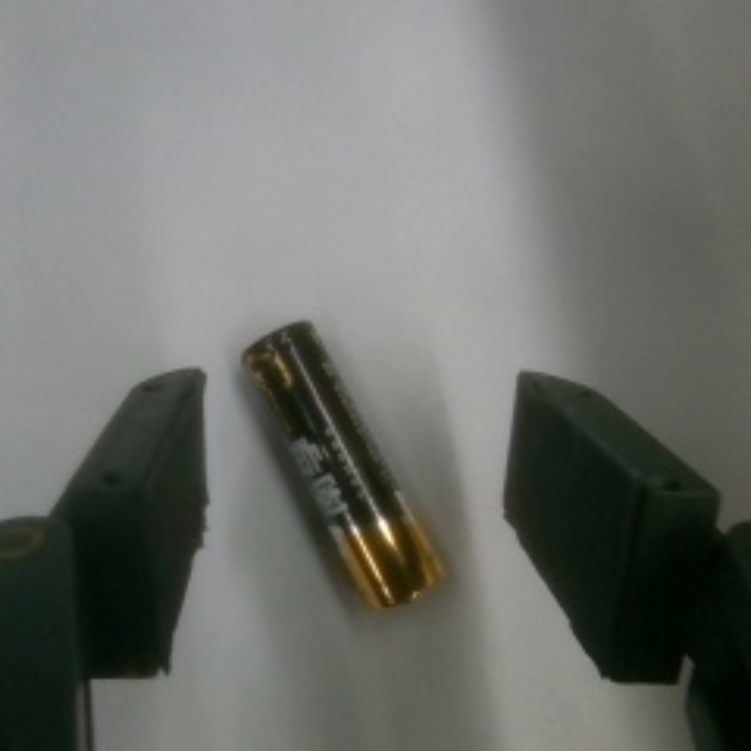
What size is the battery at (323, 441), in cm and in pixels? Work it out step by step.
Real span ~ 4.9 cm
Edge pixels: (266, 335), (409, 599)
Span in pixels = sqrt((409 - 266)**2 + (599 - 335)**2) = 300 px
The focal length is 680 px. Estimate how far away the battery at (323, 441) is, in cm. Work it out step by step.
Distance from the camera = focal length * real span / span in pixels = 680 * 4.9 / 300 = 11.1 cm
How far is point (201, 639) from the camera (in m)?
0.116
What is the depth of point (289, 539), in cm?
12.0
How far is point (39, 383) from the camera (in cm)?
12.3
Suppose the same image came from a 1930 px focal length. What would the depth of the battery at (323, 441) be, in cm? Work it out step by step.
Distance from the camera = focal length * real span / span in pixels = 1930 * 4.9 / 300 = 31.5 cm
